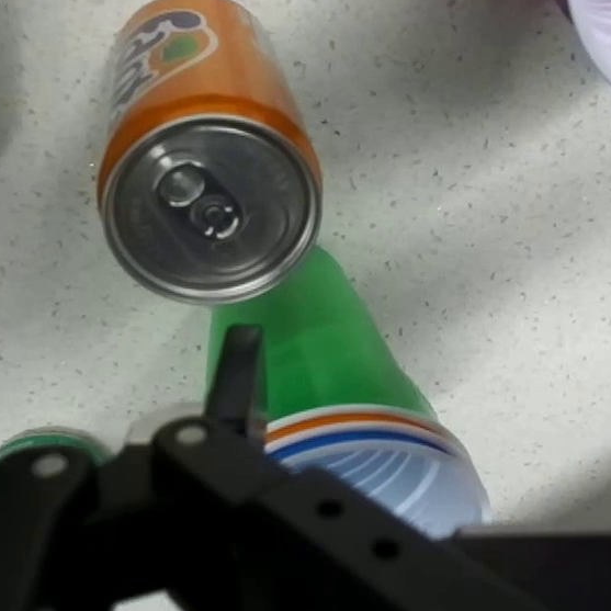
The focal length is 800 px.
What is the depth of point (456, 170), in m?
0.327
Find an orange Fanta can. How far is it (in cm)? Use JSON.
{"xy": [208, 170], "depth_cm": 19.2}
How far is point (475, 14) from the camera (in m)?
0.290
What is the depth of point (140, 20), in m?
0.249
